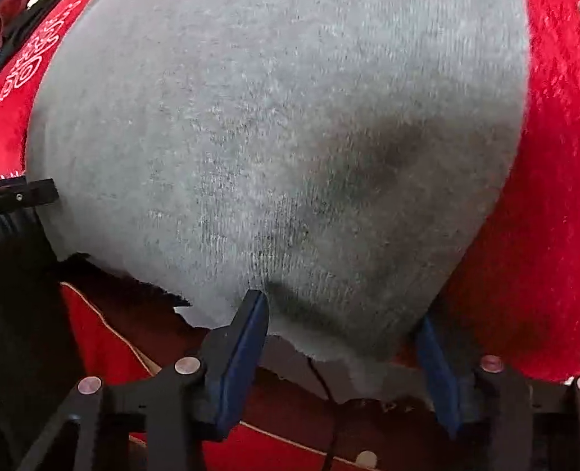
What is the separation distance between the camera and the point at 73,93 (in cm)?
21.2

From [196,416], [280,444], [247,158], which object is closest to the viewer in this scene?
[196,416]

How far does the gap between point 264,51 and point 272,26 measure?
0.013 m

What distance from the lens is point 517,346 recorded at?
0.099 m

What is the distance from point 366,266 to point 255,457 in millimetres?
175

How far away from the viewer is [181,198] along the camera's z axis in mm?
145

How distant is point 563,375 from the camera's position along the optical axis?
9.4 cm

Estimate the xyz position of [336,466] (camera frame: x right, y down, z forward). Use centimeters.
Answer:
(2.5, 15.6, 19.4)

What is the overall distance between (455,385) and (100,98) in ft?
0.760

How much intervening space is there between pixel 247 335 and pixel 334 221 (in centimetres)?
4.4

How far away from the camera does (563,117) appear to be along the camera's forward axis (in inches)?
3.03

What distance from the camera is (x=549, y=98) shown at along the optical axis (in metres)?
0.078

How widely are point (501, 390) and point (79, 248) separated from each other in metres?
0.308

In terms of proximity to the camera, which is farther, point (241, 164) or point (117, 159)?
point (117, 159)

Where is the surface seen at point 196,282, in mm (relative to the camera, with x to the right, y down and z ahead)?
(-42, 22, 153)

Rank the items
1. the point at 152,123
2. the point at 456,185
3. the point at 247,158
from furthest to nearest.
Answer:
the point at 152,123 → the point at 247,158 → the point at 456,185

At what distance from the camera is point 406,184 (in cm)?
9.6

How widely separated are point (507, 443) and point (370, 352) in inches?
2.79

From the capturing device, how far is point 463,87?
85mm

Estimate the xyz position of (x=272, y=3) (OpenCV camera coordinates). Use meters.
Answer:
(-0.011, -0.100, 0.126)

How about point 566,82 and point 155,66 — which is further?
point 155,66

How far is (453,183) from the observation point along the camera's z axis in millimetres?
90

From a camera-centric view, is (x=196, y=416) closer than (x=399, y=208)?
Yes
